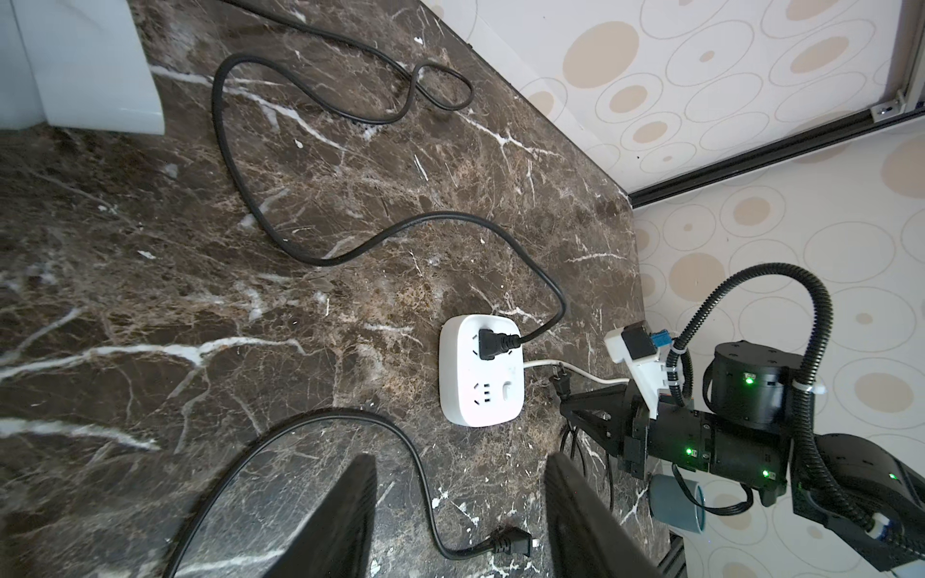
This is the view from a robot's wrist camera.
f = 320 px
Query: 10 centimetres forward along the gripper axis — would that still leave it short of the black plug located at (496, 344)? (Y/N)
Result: Y
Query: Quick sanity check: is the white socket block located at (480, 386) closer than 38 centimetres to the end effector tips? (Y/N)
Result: Y
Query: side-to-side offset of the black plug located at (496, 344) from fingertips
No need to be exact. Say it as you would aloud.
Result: Right: four centimetres
